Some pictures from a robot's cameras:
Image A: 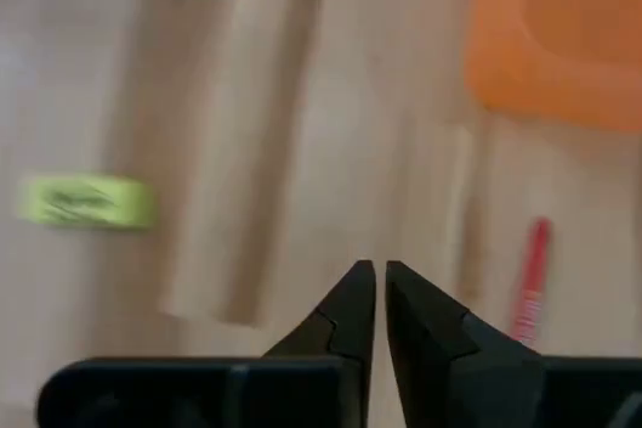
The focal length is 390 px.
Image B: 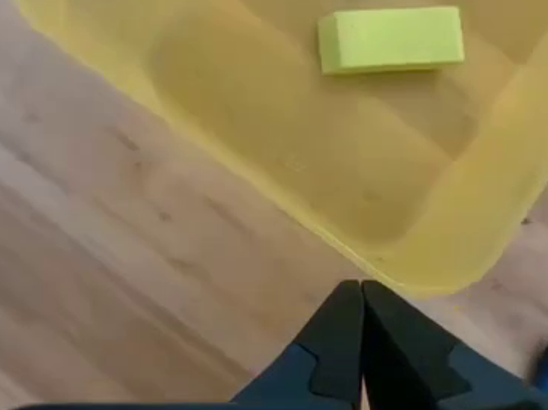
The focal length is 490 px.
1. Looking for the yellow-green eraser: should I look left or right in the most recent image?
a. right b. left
a
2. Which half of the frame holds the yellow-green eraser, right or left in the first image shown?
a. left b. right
a
